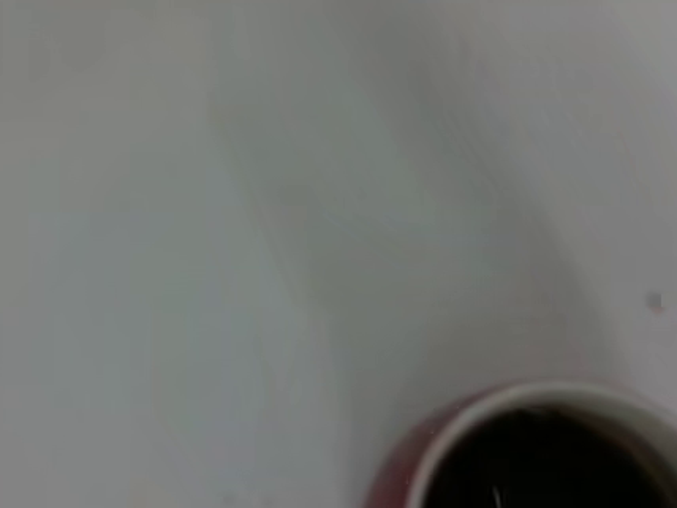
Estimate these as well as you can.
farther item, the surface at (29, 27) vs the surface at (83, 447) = The surface at (29, 27)
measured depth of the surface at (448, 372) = 30.7 centimeters
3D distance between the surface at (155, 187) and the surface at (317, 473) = 11.0 centimeters
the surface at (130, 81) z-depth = 33.6 centimeters
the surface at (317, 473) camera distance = 29.5 centimeters
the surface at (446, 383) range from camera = 30.6 centimeters
